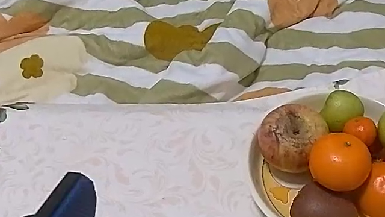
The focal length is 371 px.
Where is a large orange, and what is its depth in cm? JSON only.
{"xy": [340, 161], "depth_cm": 31.3}
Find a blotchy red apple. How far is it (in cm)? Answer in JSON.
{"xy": [293, 136], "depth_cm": 35.8}
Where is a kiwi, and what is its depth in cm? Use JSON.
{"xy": [324, 211], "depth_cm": 30.9}
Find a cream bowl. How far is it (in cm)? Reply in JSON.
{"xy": [275, 208], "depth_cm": 35.2}
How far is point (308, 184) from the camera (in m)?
0.339
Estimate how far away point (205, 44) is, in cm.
82.7
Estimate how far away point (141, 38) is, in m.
0.854
